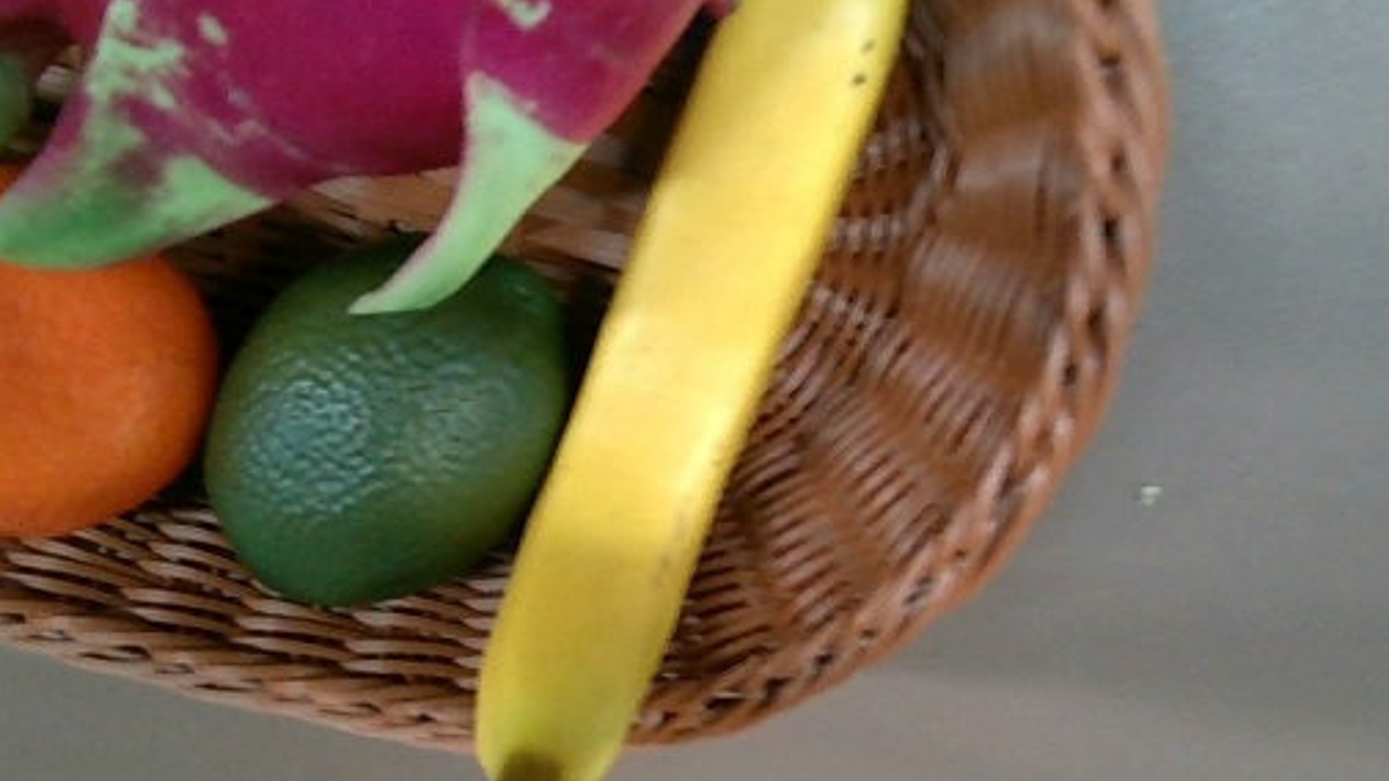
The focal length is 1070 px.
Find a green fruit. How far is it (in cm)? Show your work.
Pixel: (389, 452)
Endpoints: (225, 379), (545, 470)
Size in pixels = sqrt((545 - 225)^2 + (470 - 379)^2) = 333 px
Actual size ≈ 6.2 cm
Depth = focal length * actual size / size in pixels = 1070 * 6.2 / 333 = 19.9 cm
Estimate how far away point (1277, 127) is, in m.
0.247
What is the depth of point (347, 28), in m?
0.140
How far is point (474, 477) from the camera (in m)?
0.205
